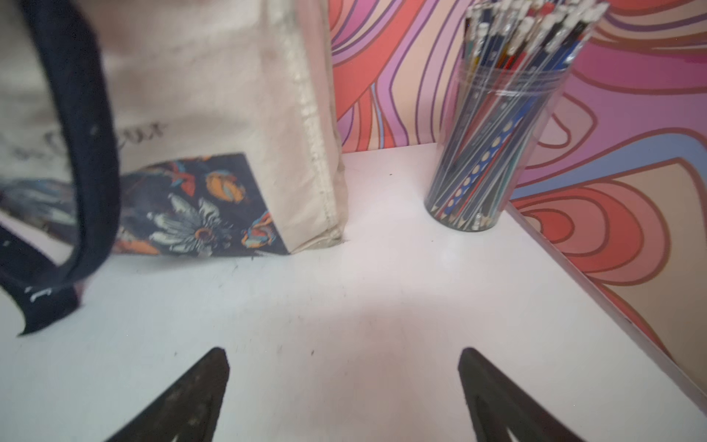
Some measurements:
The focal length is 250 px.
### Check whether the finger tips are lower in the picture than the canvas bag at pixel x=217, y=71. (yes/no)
yes

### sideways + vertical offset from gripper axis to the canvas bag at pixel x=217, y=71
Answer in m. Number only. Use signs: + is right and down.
-0.059, -0.095

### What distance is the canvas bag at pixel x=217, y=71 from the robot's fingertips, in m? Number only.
0.132

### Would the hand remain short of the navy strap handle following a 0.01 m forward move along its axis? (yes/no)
yes

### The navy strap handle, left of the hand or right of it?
left

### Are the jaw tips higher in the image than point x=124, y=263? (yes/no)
no

